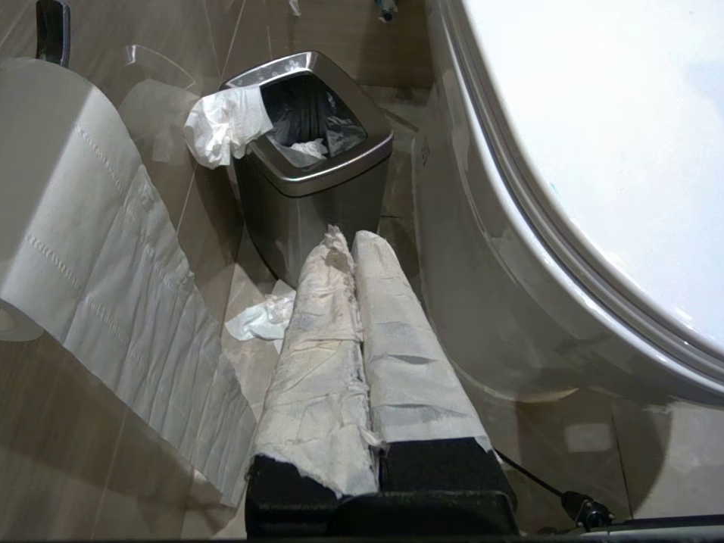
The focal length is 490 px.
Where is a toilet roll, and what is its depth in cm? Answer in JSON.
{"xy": [23, 220], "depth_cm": 17.2}
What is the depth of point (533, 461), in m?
0.693
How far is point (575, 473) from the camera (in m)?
0.682
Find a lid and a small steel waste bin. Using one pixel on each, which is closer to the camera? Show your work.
Lid: at (632, 85), depth ≈ 41.8 cm
Small steel waste bin: at (310, 191), depth ≈ 60.7 cm
Comparison: 41.8 < 60.7
Closer to the camera: lid
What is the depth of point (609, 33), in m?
0.451
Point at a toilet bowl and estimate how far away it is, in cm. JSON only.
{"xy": [599, 148], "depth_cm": 38.5}
